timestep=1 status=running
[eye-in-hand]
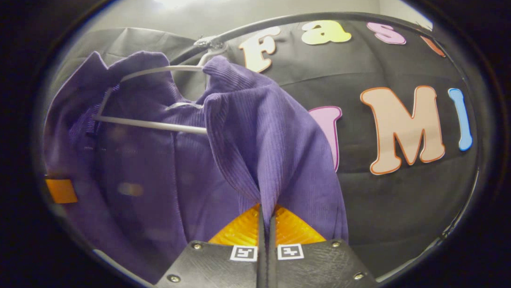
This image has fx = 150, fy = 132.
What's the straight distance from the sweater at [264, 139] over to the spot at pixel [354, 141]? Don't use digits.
Thirty-seven centimetres.
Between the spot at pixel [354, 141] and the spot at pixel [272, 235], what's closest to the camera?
The spot at pixel [272, 235].
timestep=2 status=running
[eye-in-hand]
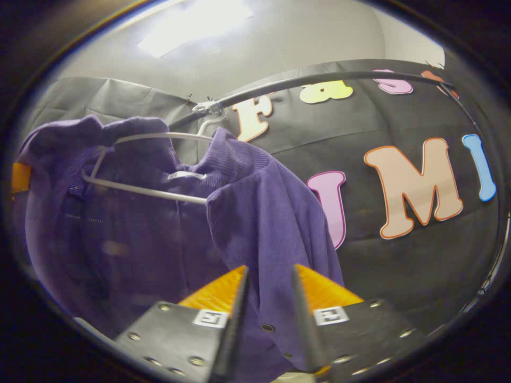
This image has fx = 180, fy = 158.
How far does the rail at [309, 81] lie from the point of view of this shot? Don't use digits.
Nineteen centimetres.
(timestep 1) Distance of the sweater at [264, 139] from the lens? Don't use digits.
Thirteen centimetres.
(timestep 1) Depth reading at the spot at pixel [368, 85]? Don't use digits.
Thirty-four centimetres.
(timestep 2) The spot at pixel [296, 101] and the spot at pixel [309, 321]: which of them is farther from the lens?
The spot at pixel [296, 101].
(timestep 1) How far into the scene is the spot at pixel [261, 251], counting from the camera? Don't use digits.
Seven centimetres.
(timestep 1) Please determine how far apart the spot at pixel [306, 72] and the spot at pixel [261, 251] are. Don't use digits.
Fifty-eight centimetres.
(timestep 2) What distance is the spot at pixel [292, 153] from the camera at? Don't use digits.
Fifty-five centimetres.
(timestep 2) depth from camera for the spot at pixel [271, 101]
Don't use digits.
Sixty-eight centimetres.
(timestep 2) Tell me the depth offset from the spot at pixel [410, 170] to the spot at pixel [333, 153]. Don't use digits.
Fifteen centimetres.
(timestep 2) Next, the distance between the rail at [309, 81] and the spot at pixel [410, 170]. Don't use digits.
Forty centimetres.
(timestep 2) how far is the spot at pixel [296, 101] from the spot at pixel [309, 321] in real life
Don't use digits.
Seventy-seven centimetres.
